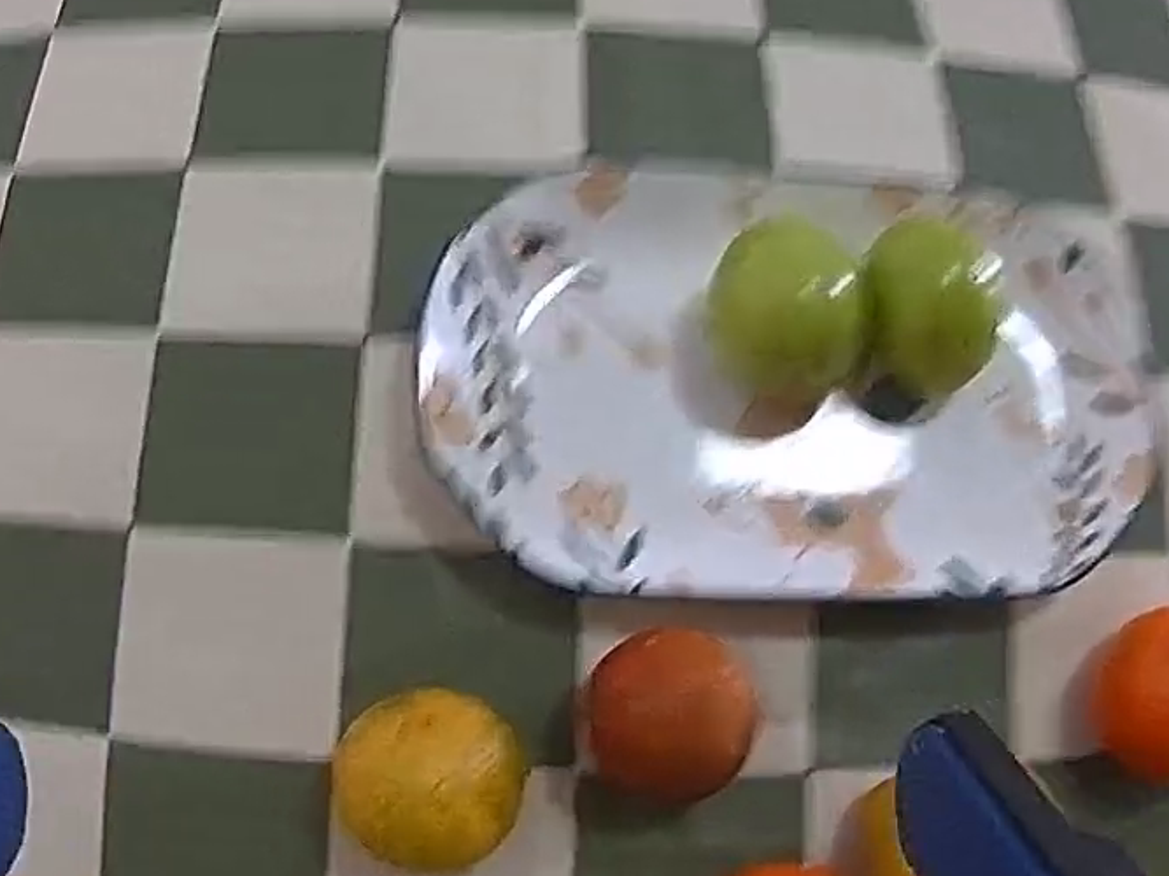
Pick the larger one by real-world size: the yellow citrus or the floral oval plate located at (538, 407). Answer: the floral oval plate
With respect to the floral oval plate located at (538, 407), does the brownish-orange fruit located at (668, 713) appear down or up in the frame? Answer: down
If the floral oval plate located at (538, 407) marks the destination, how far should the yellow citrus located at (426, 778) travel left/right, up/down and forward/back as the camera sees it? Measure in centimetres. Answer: right by 3.7 centimetres, up by 10.4 centimetres and forward by 8.1 centimetres
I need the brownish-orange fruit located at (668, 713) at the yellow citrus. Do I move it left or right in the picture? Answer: left
